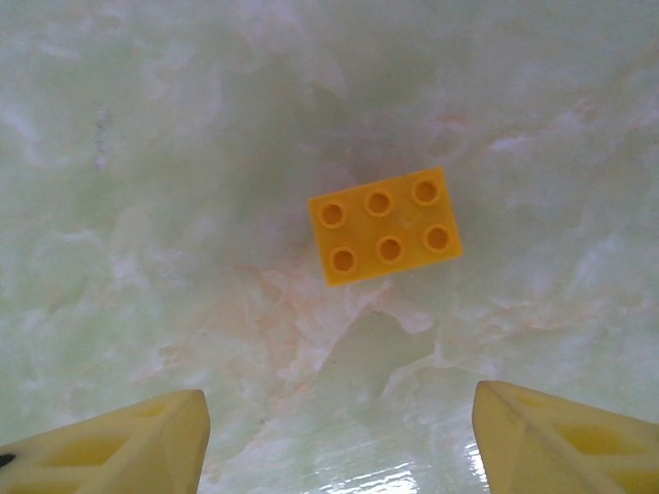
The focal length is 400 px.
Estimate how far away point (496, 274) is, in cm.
15.3
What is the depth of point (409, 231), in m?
0.136
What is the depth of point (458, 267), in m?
0.154
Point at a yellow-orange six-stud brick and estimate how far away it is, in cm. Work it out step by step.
Pixel: (386, 225)
Edges: (316, 243), (452, 211)
Size in the image = √((452 − 316)² + (243 − 211)²) = 140 px
Real size ≈ 4.8 cm
Depth = focal length × real size / size in the image = 400 × 4.8 / 140 = 13.7 cm
